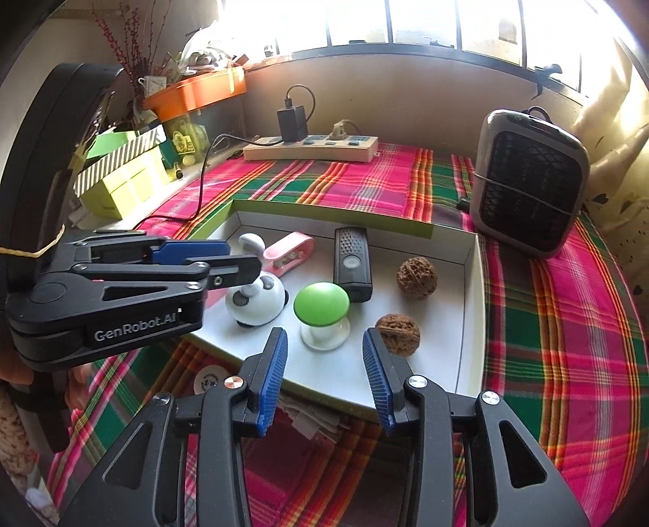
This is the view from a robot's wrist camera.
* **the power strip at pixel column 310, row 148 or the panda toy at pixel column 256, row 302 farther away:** the power strip
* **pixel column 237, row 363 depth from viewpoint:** 12.9 cm
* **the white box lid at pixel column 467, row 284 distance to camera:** 17.3 cm
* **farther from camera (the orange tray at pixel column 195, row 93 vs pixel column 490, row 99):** the orange tray at pixel column 195, row 93
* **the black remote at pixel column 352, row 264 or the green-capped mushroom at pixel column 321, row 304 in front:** the green-capped mushroom
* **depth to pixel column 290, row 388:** 11.9 cm
